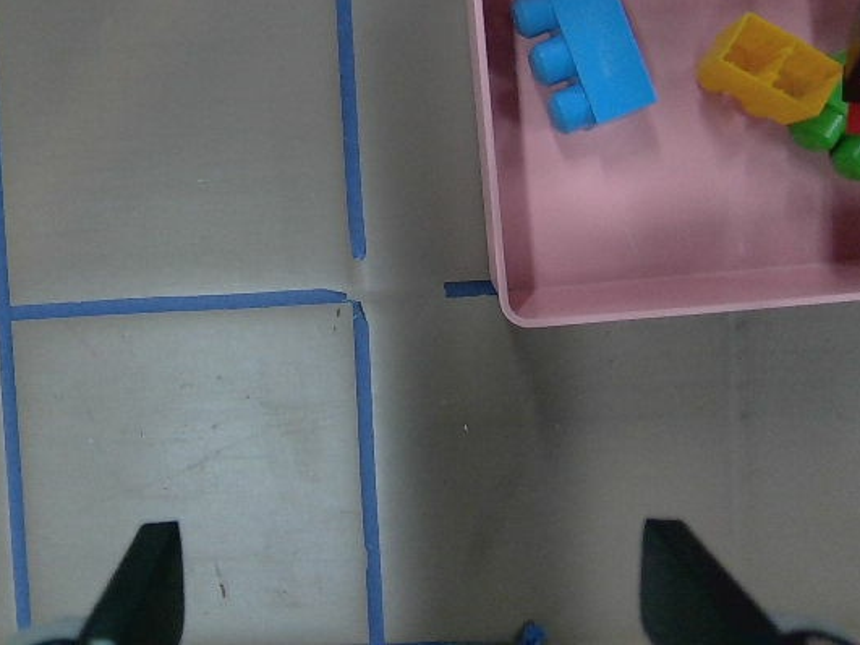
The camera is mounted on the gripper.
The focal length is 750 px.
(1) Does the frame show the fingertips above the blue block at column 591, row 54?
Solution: no
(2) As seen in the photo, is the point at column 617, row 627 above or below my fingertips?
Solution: below
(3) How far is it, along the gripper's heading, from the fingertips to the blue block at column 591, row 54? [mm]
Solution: around 306 millimetres
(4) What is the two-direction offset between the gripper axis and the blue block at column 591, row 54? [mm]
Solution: right: 125 millimetres / up: 146 millimetres
